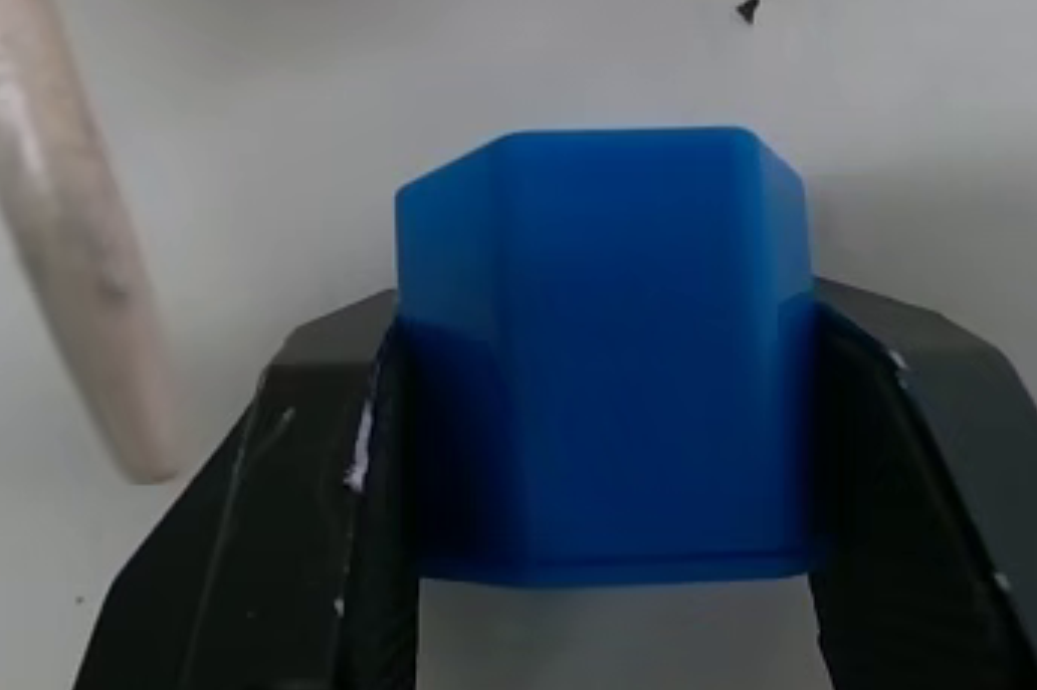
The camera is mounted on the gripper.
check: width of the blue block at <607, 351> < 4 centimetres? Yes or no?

yes

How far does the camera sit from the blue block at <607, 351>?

Approximately 7.6 centimetres.

